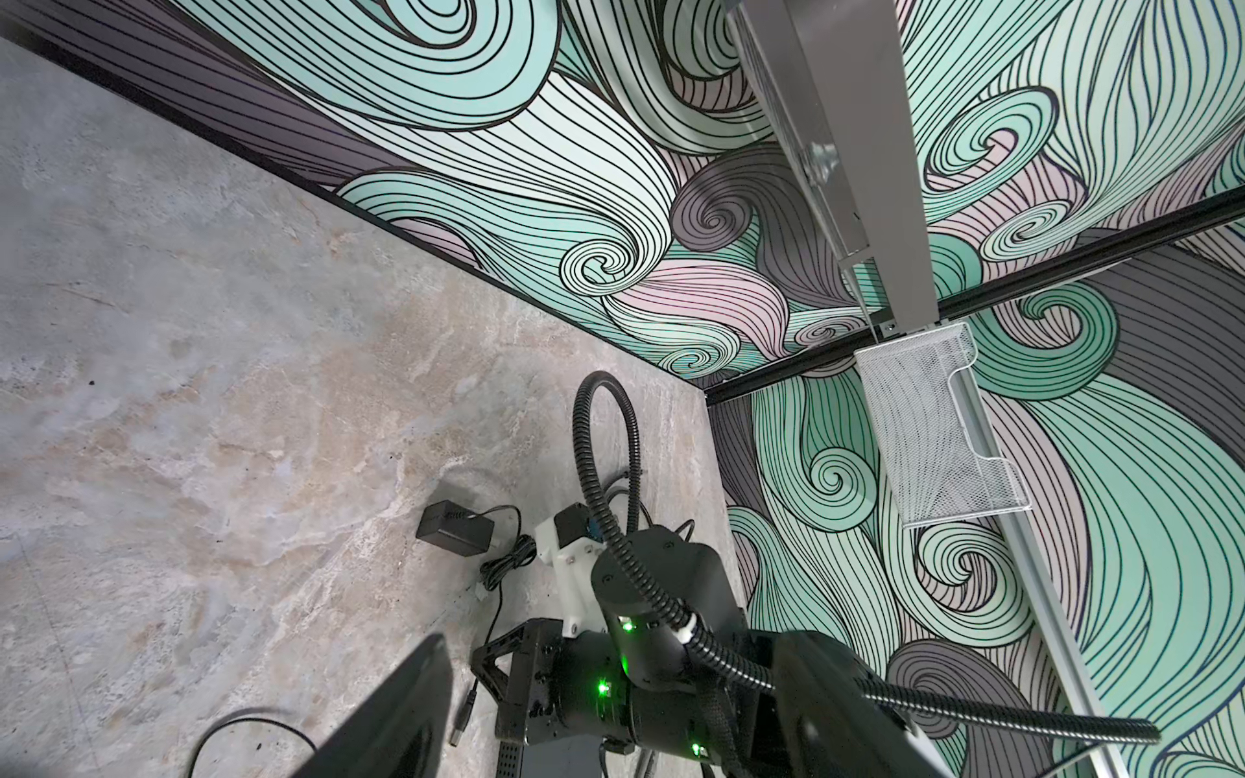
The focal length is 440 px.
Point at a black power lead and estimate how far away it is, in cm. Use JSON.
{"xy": [521, 555], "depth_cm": 42.4}
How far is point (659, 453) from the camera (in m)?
0.70
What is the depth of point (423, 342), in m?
0.42
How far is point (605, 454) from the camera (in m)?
0.59
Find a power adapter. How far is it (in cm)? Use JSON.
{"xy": [451, 528], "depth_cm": 35.3}
